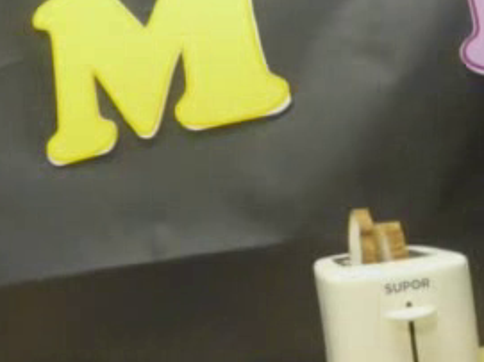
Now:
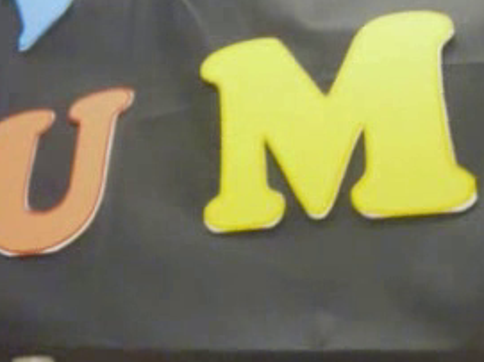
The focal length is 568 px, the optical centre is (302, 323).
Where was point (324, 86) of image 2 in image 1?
[143, 18]
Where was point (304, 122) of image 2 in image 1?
[127, 52]
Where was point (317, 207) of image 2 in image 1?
[145, 128]
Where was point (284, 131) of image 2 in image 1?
[110, 63]
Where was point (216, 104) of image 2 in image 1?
[49, 49]
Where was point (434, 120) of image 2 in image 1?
[246, 34]
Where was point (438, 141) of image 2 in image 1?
[250, 52]
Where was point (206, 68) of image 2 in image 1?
[37, 18]
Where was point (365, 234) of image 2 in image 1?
[192, 147]
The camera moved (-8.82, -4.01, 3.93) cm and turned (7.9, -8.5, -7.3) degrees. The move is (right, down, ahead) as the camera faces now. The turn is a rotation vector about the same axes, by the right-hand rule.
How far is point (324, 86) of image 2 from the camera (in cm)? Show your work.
Match in image 1: (143, 18)
Lens distortion: too large to triangulate
Depth by eye ≈ 70.2 cm
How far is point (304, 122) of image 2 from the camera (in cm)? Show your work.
Match in image 1: (127, 52)
Lens distortion: too large to triangulate
Depth by eye ≈ 70.9 cm
